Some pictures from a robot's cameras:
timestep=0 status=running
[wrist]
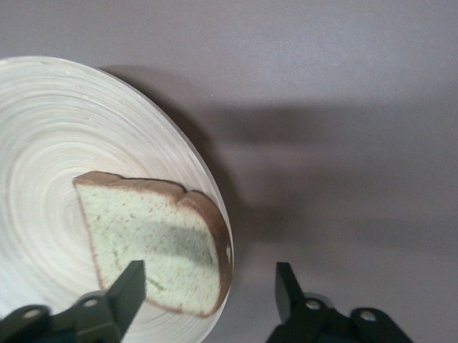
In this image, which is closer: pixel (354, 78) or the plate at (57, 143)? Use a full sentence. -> Measured from the camera, the closer of pixel (354, 78) and the plate at (57, 143) is pixel (354, 78).
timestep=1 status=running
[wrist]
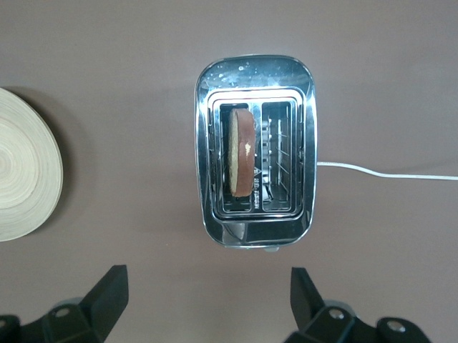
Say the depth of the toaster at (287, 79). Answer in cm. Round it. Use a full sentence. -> The estimated depth of the toaster at (287, 79) from the camera is 33 centimetres.
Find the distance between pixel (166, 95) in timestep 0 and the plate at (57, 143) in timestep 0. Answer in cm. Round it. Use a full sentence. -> The 3D distance between pixel (166, 95) in timestep 0 and the plate at (57, 143) in timestep 0 comes to 11 centimetres.
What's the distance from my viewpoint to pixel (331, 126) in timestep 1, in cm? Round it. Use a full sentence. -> Pixel (331, 126) in timestep 1 lies at roughly 52 centimetres from the camera.
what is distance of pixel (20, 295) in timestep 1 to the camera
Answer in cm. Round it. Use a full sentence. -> The estimated depth of pixel (20, 295) in timestep 1 from the camera is 60 centimetres.
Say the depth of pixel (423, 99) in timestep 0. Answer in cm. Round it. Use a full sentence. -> From the lens, pixel (423, 99) in timestep 0 is about 19 centimetres away.
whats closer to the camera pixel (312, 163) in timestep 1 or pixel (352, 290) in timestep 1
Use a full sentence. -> Between pixel (312, 163) in timestep 1 and pixel (352, 290) in timestep 1, the one more in the foreground is pixel (312, 163) in timestep 1.
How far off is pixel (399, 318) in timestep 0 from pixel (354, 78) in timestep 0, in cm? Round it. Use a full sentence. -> Measured point to point, pixel (354, 78) in timestep 0 and pixel (399, 318) in timestep 0 are 21 centimetres apart.
